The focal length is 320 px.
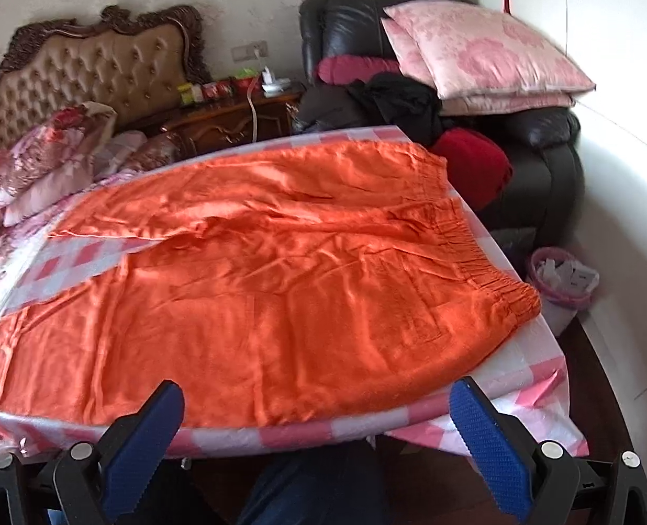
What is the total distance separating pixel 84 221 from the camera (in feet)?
1.774

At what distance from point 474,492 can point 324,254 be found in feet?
2.400

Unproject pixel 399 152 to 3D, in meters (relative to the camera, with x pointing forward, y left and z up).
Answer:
(0.490, -0.121, 0.179)

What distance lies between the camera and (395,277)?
0.308 metres

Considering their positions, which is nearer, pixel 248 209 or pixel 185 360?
pixel 185 360

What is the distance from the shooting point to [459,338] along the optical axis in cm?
23.8

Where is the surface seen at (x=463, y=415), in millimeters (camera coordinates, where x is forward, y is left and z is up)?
(94, -48, -51)

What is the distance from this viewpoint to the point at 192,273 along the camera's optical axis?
1.166 ft

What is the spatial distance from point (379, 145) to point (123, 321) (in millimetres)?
457

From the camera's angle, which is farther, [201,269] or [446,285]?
[201,269]

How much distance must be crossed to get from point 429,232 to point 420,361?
0.161 m

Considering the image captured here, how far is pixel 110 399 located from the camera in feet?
0.793

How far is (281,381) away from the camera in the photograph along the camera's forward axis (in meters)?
0.241

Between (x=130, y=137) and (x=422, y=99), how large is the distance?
4.586ft

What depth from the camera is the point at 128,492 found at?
58 mm

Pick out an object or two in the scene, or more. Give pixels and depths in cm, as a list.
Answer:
- red-and-white checked board (515,365): 22.9 cm
- small bin (562,281): 75.0 cm
- elastic waistband (478,255): 31.9 cm

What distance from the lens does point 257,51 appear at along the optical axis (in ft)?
4.444

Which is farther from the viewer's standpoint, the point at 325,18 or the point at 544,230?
the point at 325,18
